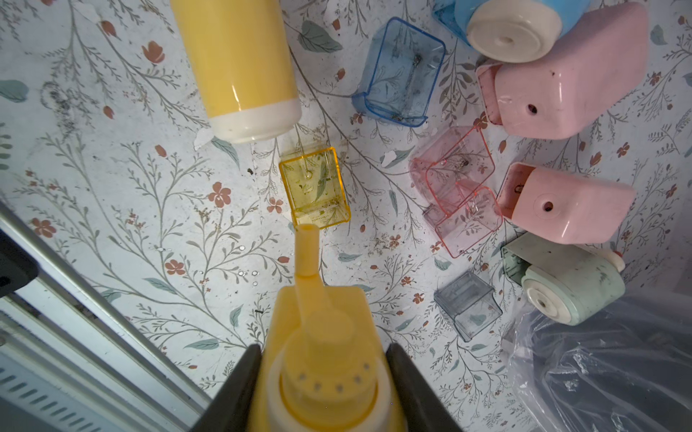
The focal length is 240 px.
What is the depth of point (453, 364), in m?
0.383
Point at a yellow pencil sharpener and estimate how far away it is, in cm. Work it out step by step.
Location: (311, 173)
Edges: (306, 155), (325, 227)
Size in the image = sqrt((325 - 306)^2 + (227 - 155)^2) = 74 px
True size ≈ 6.7 cm
Distance from the camera = focal length * true size / size in the image = 240 * 6.7 / 74 = 21.7 cm
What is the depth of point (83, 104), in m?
0.161
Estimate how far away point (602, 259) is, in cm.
23.9
